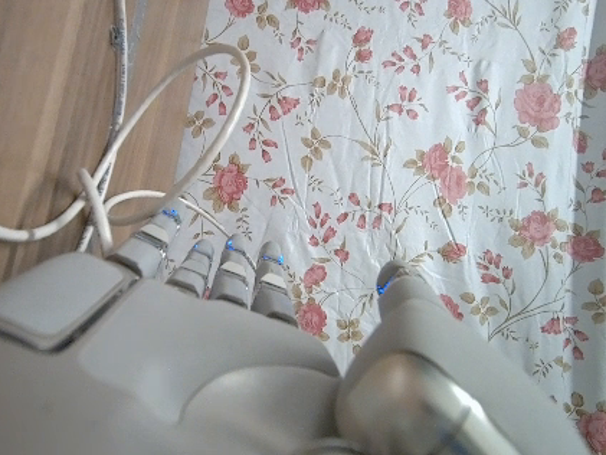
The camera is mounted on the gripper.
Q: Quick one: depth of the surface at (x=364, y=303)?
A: ~559 millimeters
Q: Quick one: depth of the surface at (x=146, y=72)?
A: ~267 millimeters
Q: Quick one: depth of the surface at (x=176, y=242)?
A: ~482 millimeters
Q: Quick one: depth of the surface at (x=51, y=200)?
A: ~151 millimeters
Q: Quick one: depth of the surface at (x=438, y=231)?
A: ~600 millimeters
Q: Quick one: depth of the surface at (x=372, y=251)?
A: ~568 millimeters
